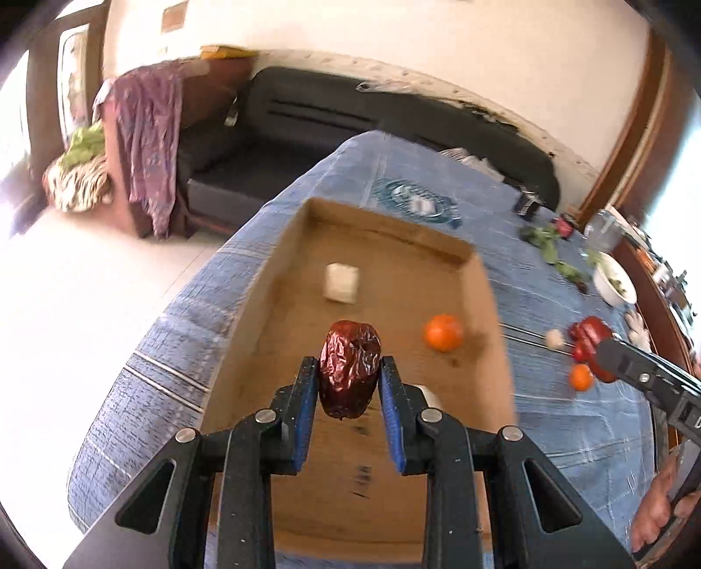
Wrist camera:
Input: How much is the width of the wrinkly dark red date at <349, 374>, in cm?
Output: 2.6 centimetres.
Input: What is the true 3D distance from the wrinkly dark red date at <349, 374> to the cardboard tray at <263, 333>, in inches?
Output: 4.7 inches.
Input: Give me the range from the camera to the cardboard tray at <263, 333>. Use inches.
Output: 8.0 inches.
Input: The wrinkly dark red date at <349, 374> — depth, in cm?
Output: 10.5 centimetres.
